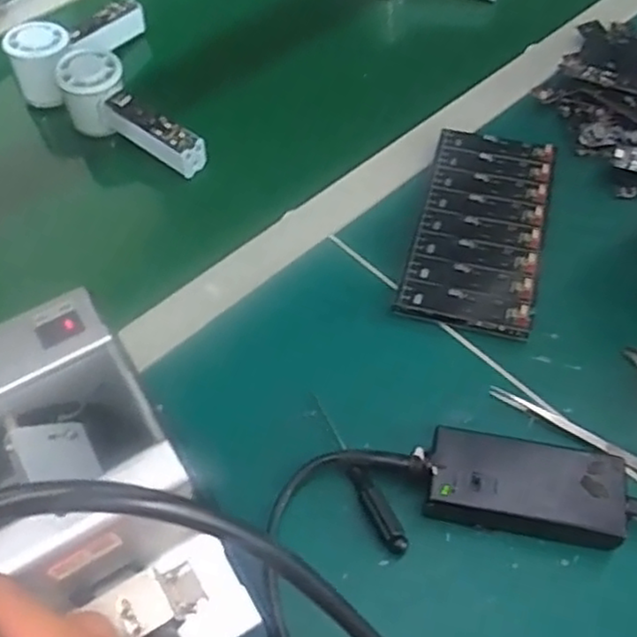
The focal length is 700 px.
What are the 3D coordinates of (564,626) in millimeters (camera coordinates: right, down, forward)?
(142, 177, 405)

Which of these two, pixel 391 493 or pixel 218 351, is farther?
pixel 218 351

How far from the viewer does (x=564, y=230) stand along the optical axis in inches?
22.28

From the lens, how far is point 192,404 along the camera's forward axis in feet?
1.566

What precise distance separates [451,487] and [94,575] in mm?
203

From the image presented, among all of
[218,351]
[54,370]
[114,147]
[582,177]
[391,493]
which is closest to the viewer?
[54,370]

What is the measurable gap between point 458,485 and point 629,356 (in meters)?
0.173

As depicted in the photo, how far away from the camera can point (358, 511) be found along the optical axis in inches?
17.20

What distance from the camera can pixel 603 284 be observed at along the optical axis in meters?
0.534

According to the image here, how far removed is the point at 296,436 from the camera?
1.542ft

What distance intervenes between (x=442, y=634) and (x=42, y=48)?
1.902 ft

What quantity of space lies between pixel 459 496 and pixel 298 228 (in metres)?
0.261

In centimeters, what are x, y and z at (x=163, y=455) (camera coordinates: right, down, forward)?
(-6.8, 6.0, 31.1)

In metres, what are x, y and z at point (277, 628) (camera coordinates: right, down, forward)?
(-0.023, 0.175, 0.399)

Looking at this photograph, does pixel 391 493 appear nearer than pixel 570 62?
Yes

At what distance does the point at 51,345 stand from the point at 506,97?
498 mm

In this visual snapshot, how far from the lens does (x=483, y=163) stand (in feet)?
1.947

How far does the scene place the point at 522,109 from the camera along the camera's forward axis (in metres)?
0.652

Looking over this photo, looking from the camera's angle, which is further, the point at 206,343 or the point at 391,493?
the point at 206,343

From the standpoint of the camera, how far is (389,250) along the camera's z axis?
0.562m

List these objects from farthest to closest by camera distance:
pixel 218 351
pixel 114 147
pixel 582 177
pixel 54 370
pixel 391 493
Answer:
pixel 114 147 > pixel 582 177 > pixel 218 351 > pixel 391 493 > pixel 54 370

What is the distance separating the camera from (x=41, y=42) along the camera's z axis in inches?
25.18

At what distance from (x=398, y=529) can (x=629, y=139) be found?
1.291 feet
